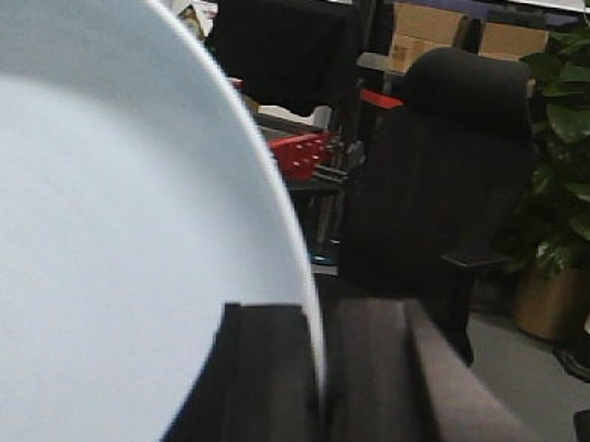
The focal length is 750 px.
how far is the spot at <513, 147> from the spot at <394, 217> in real life
Use meters. Digits only.

0.37

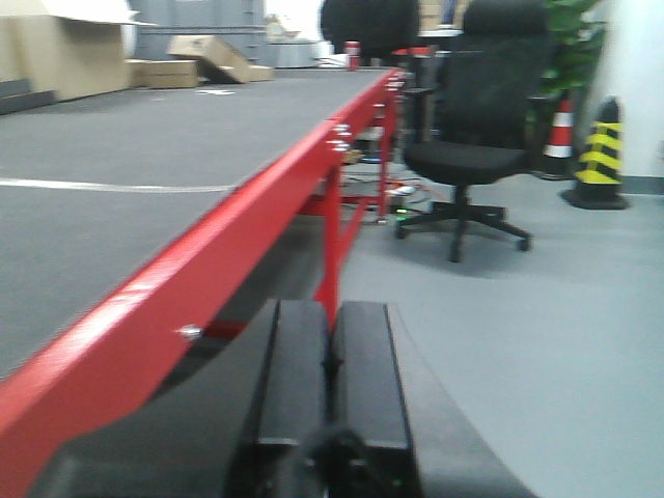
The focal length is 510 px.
how far is the spot at <485, 272> from the spot at <631, 325> in real life
Use meters. Digits only.

0.60

